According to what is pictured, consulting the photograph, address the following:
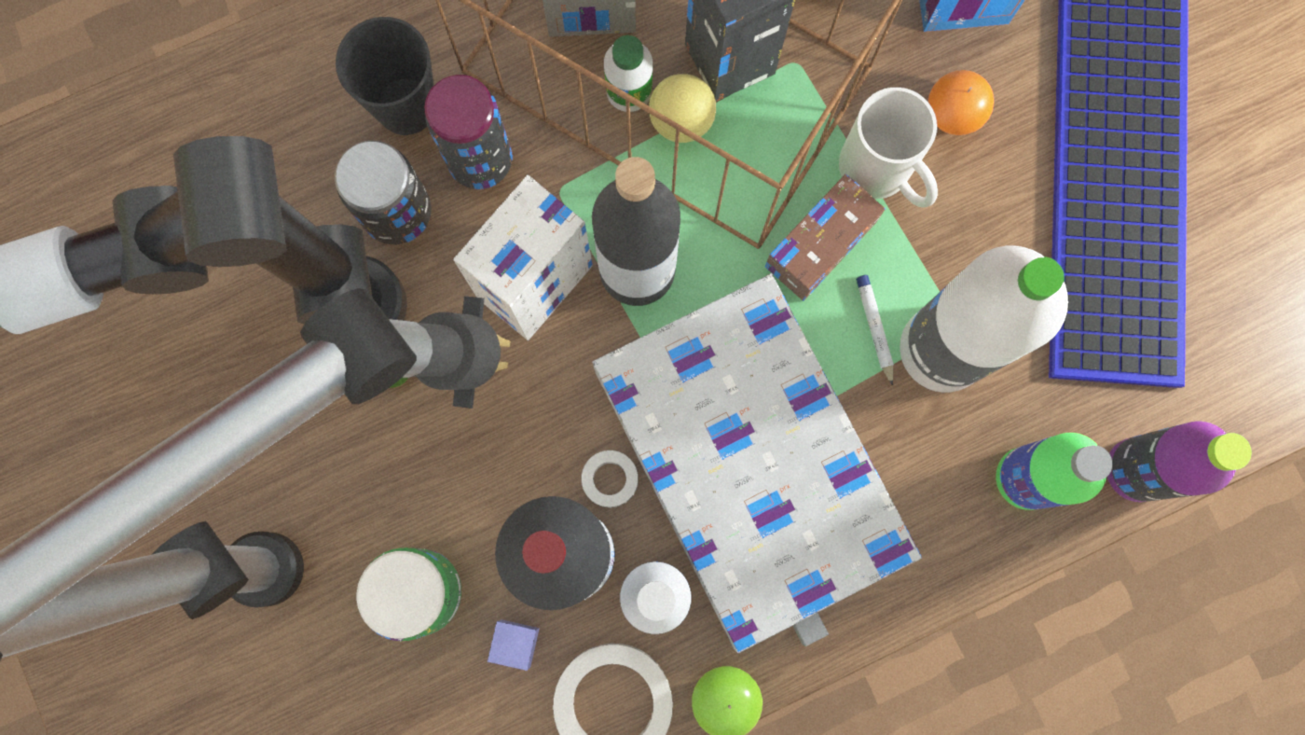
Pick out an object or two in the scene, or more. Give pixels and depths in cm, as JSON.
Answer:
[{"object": "box", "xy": [824, 237], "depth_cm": 119.2}]

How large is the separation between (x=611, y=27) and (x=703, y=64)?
106 mm

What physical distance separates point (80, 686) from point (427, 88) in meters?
0.654

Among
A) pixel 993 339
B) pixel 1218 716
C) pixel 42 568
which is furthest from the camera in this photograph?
pixel 1218 716

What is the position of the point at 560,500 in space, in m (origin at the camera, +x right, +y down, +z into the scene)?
(-0.072, 0.104, 0.967)

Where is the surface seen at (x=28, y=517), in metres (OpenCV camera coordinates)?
(-0.603, 0.145, 1.198)

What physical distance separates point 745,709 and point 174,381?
63.5cm

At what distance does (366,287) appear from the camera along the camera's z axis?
1.093m

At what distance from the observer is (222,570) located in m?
0.989

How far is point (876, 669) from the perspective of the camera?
6.053ft

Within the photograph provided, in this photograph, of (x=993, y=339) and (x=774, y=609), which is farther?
(x=774, y=609)

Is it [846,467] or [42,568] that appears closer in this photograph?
[42,568]

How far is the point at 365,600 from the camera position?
42.91 inches

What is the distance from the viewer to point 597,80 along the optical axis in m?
1.057

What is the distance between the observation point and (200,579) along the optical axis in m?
0.971

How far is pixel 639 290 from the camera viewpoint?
1164 millimetres

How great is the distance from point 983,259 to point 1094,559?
103.6 centimetres

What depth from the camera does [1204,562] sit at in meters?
1.873
